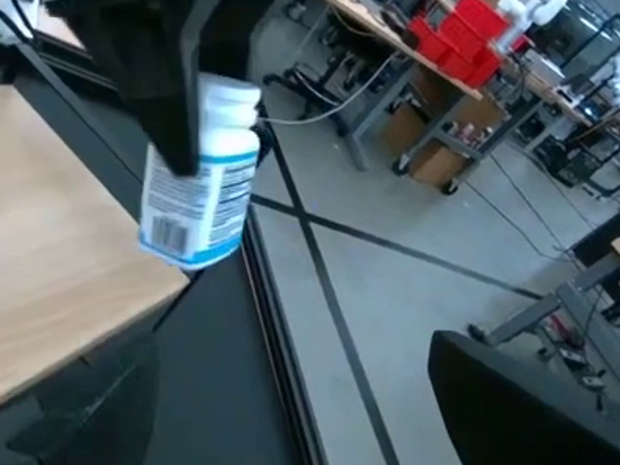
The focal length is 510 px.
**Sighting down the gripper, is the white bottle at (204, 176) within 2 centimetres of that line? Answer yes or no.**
No.

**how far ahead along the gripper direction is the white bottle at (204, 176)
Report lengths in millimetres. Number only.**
117

